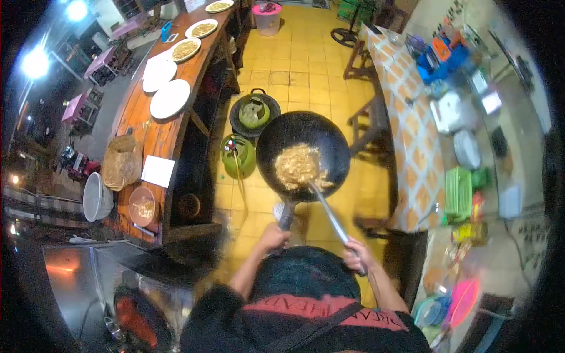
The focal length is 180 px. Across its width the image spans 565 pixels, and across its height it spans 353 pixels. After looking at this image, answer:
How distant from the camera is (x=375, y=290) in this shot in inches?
14.28

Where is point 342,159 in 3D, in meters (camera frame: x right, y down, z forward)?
(0.240, -0.055, 0.655)

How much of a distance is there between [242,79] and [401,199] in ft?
5.336

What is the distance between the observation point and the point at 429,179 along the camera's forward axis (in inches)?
25.53

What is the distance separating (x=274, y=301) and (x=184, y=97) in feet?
2.625

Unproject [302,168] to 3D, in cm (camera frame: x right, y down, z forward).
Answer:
(8.9, -2.3, 67.3)

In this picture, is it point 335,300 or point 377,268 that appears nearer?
point 335,300

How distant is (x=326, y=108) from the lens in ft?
4.860

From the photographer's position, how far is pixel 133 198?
0.542 meters

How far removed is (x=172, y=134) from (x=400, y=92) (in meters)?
1.153

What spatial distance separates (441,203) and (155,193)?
4.228 ft

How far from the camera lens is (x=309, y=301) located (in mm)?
251

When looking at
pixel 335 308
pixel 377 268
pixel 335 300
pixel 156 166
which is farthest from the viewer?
pixel 156 166

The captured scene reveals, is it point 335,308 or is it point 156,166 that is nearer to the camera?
point 335,308

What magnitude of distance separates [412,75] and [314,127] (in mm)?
805

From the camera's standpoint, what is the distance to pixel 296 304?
240 mm

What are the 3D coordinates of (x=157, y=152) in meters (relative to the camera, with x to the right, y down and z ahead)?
(-0.506, -0.090, 0.628)

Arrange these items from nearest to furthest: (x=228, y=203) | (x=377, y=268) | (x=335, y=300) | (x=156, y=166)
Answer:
(x=335, y=300) → (x=377, y=268) → (x=156, y=166) → (x=228, y=203)

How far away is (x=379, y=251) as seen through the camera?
114.1cm

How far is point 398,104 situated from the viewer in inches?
29.75

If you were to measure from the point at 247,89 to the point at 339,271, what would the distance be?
5.244ft

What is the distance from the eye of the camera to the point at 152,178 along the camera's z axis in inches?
23.68
